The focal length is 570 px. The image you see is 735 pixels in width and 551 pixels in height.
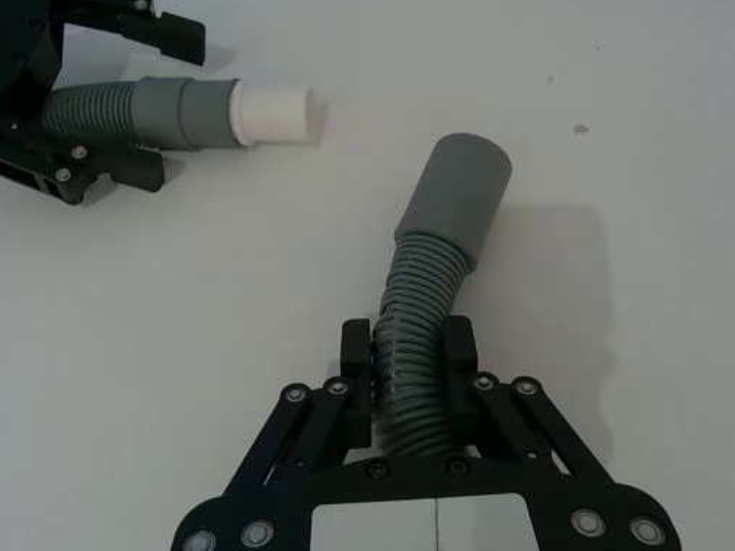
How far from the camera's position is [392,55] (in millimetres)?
227

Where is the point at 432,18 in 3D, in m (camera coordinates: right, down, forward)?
(0.027, -0.106, 0.233)

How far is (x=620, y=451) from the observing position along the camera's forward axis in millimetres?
150

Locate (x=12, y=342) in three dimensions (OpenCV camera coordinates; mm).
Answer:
(-121, 23, 197)

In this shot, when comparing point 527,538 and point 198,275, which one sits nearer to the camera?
point 527,538

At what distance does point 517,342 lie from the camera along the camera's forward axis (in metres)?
0.167

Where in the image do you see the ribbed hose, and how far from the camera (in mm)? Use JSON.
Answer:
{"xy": [427, 288], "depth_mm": 168}

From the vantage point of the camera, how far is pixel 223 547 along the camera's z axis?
101 mm

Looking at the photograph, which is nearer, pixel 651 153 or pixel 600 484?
pixel 600 484

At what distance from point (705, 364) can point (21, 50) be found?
0.229 m

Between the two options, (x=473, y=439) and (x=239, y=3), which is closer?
(x=473, y=439)

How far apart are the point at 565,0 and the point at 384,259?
0.135m

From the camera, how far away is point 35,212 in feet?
0.729

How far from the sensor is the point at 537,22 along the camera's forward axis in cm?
22.2

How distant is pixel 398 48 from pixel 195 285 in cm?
12.3

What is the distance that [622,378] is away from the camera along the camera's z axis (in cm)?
15.7

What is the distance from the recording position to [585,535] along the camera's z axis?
9.9cm

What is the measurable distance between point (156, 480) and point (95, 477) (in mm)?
19
